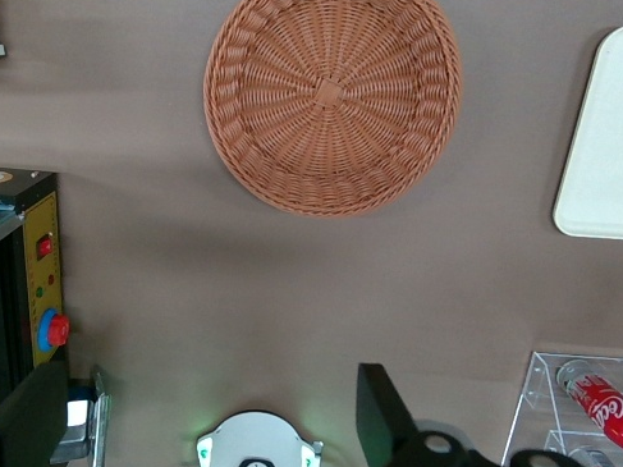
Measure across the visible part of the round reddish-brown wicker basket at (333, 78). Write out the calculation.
Actual span ≈ 28.8 cm
Edge pixels: (205, 86), (459, 86)
Span in the image = 459 - 205 = 254 px
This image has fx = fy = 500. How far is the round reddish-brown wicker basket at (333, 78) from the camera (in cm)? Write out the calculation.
Distance = focal length · actual span / span in the image = 500 · 28.8 / 254 = 56.7 cm
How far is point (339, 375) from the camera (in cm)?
75.3
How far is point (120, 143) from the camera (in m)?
0.653
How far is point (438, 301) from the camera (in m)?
0.708
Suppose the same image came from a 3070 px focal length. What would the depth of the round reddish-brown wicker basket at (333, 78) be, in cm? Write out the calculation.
Distance = focal length · actual span / span in the image = 3070 · 28.8 / 254 = 348.1 cm
